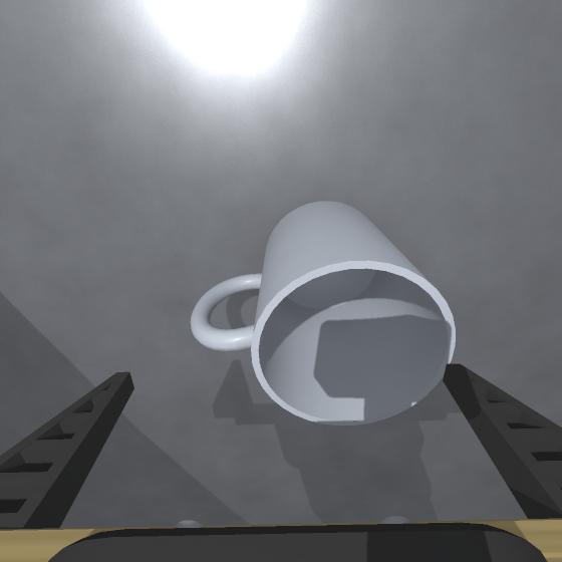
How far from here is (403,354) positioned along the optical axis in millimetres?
155

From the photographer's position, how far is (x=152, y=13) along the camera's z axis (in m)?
0.16

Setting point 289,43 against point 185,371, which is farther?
point 185,371

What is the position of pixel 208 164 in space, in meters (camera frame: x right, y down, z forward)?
(-0.044, -0.071, 0.193)

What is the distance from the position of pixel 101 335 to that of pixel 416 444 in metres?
0.30

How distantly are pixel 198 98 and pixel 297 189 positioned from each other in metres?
0.08

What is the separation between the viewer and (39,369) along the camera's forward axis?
10.36 inches

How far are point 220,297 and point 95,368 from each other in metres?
0.15

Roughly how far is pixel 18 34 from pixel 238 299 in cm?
19.1

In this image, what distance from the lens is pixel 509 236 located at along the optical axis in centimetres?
21.1

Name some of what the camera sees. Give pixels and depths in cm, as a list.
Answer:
- mug (337, 320): 21.4 cm

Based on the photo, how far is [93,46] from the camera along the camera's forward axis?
0.17m

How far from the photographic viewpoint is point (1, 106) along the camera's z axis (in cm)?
18.1

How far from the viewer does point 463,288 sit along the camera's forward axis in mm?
228

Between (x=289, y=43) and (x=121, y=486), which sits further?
(x=121, y=486)

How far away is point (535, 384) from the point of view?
266 mm

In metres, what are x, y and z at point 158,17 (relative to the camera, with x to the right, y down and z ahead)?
(-0.063, -0.136, 0.163)

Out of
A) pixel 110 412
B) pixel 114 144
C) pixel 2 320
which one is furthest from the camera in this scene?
pixel 2 320
